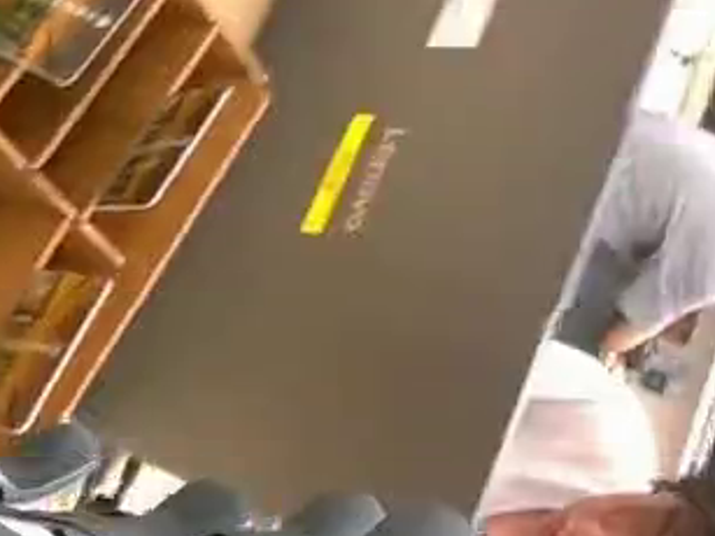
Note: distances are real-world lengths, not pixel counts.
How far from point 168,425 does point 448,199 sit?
179 millimetres

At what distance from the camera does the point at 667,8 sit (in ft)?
1.599

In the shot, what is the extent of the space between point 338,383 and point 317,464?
40 mm

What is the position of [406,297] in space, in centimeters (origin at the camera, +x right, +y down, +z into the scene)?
(2.1, 1.3, 48.2)

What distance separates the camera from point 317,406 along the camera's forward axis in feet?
1.557

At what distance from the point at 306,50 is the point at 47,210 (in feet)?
0.931

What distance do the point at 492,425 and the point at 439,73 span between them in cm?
19.4

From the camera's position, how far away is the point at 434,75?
21.07 inches

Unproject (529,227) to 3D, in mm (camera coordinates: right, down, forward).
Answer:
(75, -19, 470)

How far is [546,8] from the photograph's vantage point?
1.712 ft

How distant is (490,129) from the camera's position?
504 mm

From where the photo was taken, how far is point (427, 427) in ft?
1.465

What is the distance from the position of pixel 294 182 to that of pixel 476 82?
0.107 m

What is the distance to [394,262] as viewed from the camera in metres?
0.493

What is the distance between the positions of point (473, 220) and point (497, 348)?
67 mm

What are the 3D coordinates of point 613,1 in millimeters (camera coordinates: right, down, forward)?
(121, -129, 503)

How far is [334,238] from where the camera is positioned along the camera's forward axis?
515 millimetres

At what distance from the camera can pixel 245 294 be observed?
52.3 centimetres
